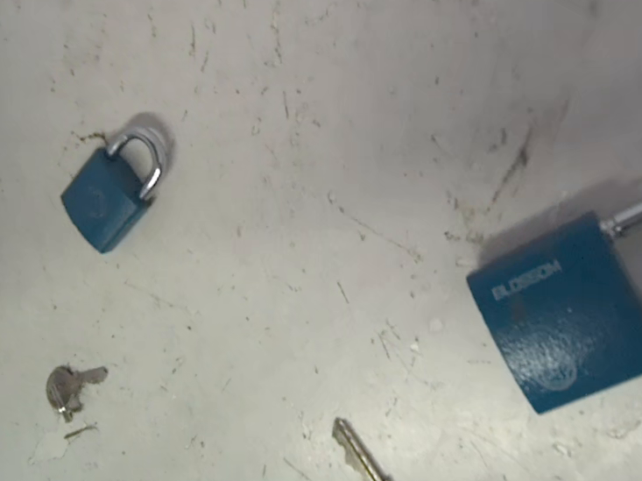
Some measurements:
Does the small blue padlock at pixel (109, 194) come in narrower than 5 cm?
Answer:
Yes.
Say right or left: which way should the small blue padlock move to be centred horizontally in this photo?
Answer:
right
